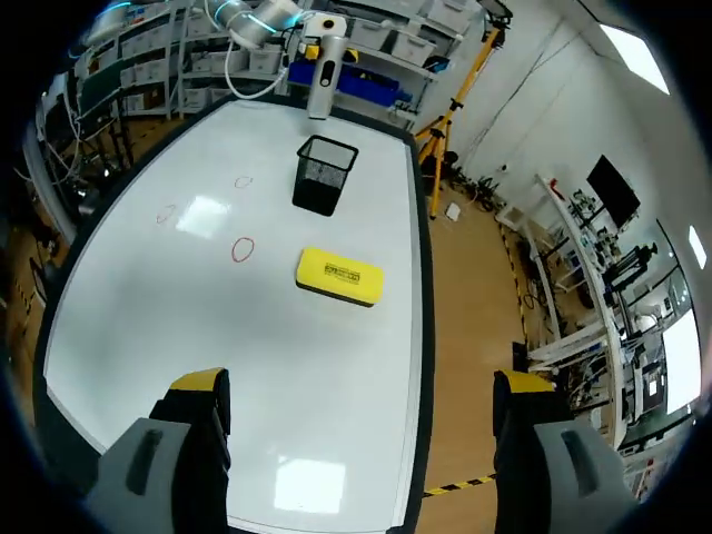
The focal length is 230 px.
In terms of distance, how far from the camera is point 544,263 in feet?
6.863

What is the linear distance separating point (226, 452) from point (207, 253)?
0.944 feet

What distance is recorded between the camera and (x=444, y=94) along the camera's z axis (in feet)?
5.647

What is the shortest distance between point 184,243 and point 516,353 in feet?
6.221

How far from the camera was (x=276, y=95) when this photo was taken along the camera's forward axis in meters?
0.596

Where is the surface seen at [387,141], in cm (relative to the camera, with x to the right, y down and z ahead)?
(7.5, -37.5, 59.9)

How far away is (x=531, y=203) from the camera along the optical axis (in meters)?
2.548

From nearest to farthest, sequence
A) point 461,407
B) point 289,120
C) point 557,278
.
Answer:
point 289,120 < point 461,407 < point 557,278

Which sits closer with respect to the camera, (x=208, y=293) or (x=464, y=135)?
(x=208, y=293)

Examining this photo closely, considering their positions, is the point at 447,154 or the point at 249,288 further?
the point at 447,154

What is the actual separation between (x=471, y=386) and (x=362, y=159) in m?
1.304

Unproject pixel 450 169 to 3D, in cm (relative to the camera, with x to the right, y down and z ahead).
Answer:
(94.7, -110.2, 222.3)

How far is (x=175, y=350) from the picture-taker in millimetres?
197

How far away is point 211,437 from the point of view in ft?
0.158

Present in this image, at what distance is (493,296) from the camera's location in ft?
5.215

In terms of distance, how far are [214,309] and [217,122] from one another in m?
0.509

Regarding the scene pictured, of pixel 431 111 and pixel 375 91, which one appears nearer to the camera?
pixel 375 91

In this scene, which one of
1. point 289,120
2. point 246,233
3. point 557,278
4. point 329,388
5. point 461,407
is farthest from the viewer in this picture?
point 557,278

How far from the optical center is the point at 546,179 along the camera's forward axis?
69.09 inches

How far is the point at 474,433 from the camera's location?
99.9 centimetres

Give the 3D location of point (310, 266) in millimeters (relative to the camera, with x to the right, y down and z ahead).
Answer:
(-63, -7, 285)

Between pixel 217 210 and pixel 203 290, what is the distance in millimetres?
138

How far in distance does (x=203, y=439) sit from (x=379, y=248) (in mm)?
347
